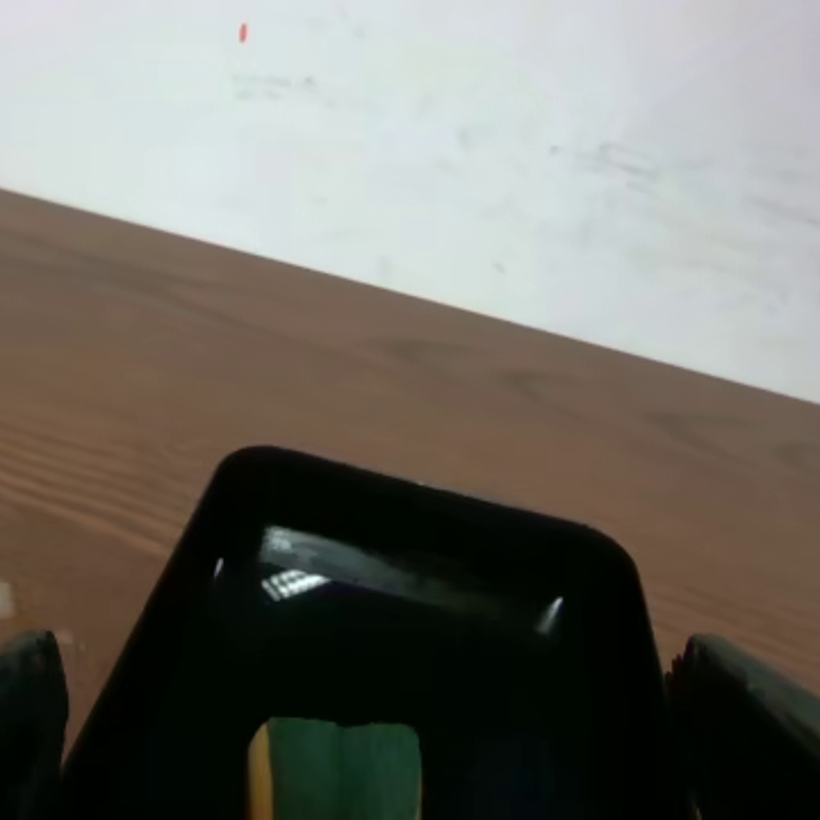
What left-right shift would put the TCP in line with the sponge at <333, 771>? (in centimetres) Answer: left 1.0
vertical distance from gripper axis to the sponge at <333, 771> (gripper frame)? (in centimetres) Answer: down 13.1
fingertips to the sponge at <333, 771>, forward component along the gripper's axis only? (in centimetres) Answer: 8.7
